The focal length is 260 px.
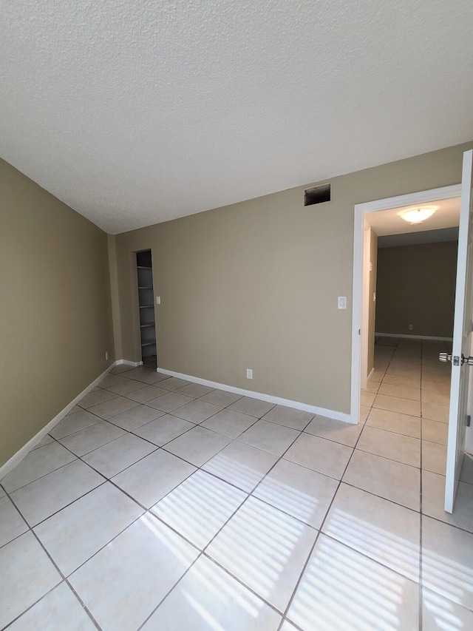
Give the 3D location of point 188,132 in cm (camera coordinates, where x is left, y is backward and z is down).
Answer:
(32, -170, -120)

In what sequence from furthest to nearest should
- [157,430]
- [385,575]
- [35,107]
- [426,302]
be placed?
[426,302], [157,430], [35,107], [385,575]

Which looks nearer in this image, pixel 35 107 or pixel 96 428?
pixel 35 107

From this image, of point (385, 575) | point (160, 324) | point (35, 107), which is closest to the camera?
point (385, 575)

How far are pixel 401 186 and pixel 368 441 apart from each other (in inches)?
84.2

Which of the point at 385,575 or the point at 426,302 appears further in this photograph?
the point at 426,302

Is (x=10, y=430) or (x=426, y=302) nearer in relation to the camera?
(x=10, y=430)

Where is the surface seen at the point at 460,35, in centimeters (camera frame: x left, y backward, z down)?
(-93, -108, -117)

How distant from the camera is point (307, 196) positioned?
102 inches

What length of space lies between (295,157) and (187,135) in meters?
0.86

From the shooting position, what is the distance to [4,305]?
6.49 feet

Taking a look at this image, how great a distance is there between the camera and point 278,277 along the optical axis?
2.81 metres

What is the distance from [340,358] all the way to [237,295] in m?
1.35

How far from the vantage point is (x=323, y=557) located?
126cm

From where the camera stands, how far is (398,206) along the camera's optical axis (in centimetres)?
216

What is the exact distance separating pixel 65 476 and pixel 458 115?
3499 millimetres

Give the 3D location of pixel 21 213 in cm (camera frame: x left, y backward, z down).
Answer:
(182, -218, -86)

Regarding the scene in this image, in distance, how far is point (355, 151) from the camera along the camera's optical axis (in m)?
1.98

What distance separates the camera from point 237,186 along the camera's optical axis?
2.60m

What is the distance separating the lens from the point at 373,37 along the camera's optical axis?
1081 mm

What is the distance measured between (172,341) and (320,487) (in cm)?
279

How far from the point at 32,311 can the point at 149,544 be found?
207 centimetres

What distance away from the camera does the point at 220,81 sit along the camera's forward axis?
1287 mm
